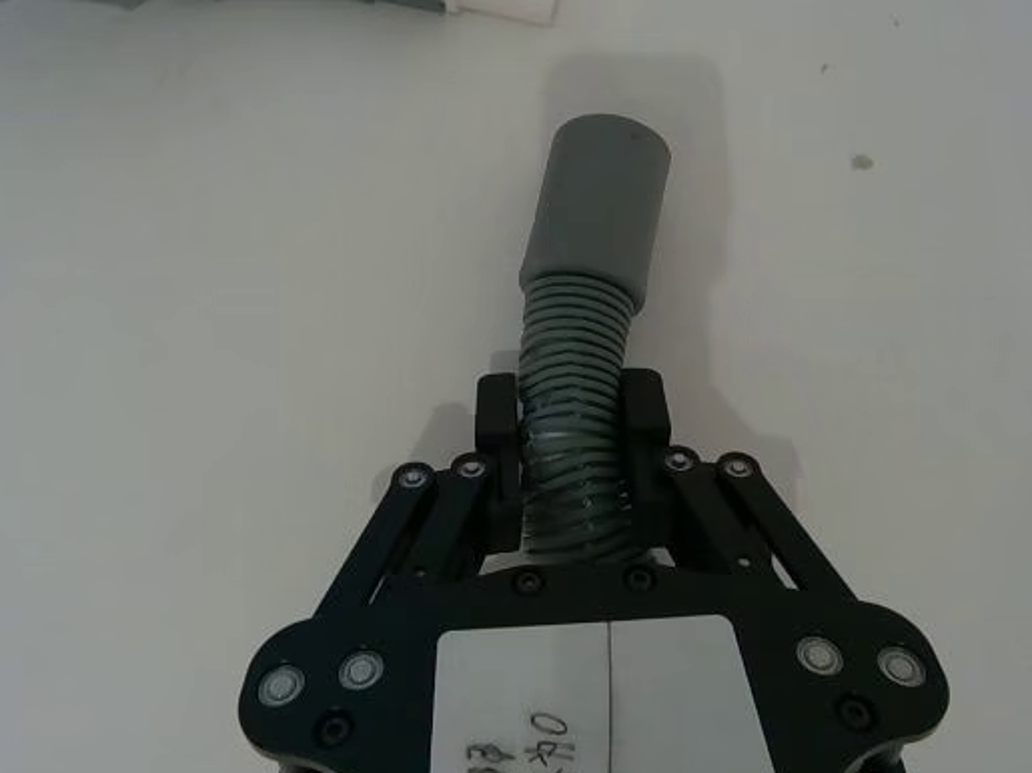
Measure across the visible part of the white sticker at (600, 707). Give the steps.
Physical size ≈ 3.8 cm
Edge pixels: (435, 707), (754, 707)
Size in pixels = 754 - 435 = 319 px
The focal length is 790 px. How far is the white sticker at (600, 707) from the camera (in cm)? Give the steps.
Distance = focal length · physical size / size in pixels = 790 · 3.8 / 319 = 9.4 cm
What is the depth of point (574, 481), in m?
0.149
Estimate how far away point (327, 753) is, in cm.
9.0
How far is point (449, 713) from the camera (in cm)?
9.4
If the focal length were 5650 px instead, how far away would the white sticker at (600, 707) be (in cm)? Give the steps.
Distance = focal length · physical size / size in pixels = 5650 · 3.8 / 319 = 67.3 cm
